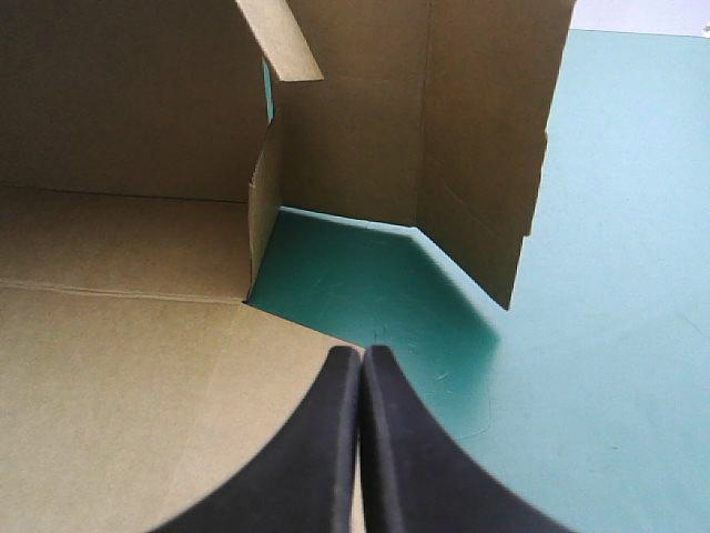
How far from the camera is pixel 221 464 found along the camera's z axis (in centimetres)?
26.3

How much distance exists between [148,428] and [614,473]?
228mm

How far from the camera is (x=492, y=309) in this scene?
1.115 feet

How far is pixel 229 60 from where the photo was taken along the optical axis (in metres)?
0.335

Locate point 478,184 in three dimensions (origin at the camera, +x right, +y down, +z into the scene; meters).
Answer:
(0.070, -0.031, 0.309)

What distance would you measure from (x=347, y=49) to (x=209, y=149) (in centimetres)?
12.6

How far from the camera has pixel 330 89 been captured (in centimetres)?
33.6

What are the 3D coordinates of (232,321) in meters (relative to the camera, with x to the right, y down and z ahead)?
(-0.073, 0.048, 0.329)

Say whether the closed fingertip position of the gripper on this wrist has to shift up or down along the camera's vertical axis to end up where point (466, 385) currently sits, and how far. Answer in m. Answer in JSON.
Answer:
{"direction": "down", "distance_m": 0.047}

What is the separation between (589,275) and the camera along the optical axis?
36.2 cm

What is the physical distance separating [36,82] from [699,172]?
500mm

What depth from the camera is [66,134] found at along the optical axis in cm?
38.5

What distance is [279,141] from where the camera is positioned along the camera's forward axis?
35.7cm

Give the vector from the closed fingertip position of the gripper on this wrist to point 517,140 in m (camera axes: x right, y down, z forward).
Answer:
(0.078, -0.081, 0.145)

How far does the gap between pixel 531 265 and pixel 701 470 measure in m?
0.147

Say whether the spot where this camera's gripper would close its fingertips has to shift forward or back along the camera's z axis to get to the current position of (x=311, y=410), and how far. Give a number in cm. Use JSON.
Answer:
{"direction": "back", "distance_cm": 3.2}

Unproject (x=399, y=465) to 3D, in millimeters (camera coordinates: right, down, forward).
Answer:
(6, 30, 74)

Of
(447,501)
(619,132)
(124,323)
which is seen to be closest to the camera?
(447,501)

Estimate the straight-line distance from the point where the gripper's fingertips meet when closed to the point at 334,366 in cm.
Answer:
1.9

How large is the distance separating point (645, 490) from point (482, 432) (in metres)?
0.076

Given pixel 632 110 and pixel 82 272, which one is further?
pixel 632 110

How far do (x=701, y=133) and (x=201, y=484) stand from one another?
501 millimetres

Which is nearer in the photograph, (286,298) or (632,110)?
(286,298)

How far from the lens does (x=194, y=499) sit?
0.825 feet

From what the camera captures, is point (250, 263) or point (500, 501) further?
point (250, 263)

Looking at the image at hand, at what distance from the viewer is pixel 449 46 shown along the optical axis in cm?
29.2

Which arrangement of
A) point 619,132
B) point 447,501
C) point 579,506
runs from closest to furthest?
point 447,501, point 579,506, point 619,132
